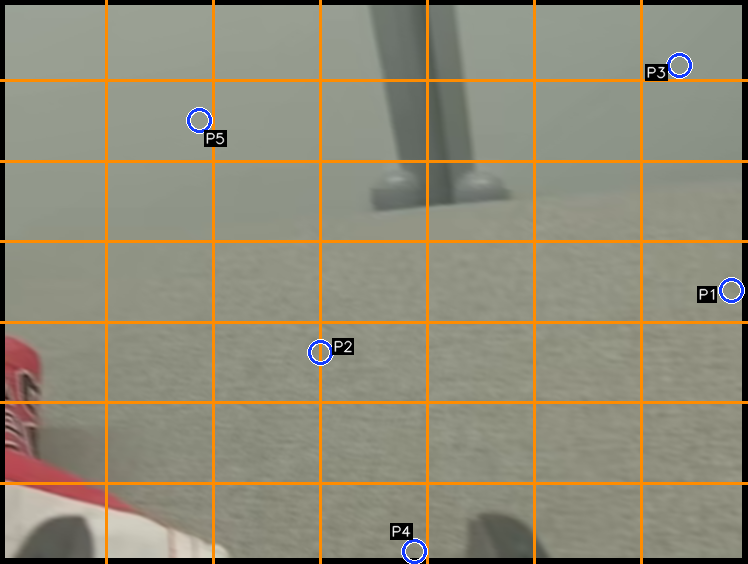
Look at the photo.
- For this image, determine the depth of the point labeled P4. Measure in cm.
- ~21.4 cm
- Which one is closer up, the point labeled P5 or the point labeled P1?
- the point labeled P1
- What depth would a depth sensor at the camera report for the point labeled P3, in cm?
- ~64.5 cm
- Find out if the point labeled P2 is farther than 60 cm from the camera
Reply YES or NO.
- NO
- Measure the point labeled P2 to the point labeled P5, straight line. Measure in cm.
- ~49.6 cm
